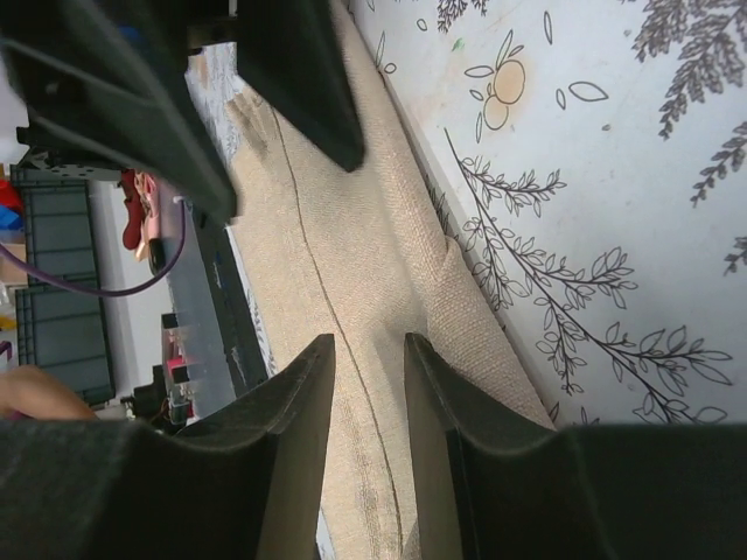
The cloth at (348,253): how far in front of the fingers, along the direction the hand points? 1.6 in
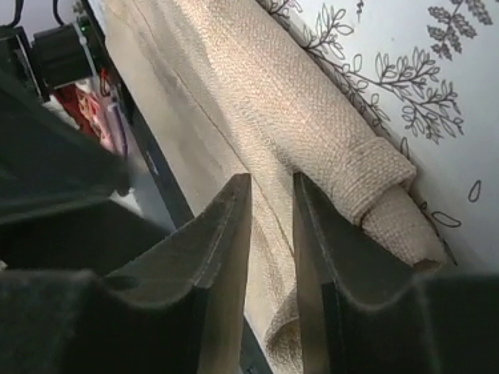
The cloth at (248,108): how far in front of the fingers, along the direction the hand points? 0.4 in
